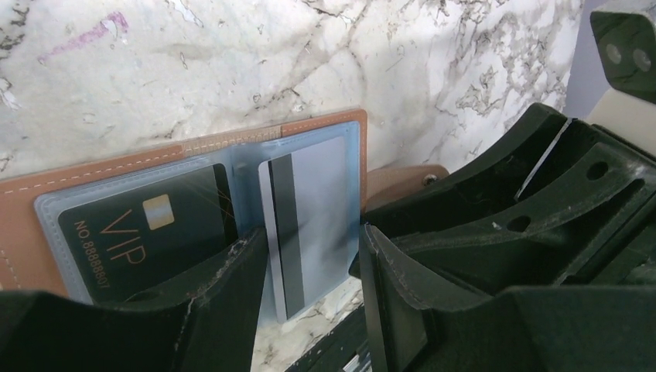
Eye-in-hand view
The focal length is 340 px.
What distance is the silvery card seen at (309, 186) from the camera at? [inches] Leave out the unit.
6.3
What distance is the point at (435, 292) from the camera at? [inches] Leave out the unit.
2.9
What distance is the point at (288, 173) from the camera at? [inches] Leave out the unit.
5.8
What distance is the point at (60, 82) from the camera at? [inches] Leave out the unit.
3.8
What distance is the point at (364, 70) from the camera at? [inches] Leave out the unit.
7.2
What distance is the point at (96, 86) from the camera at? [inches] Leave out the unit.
4.0
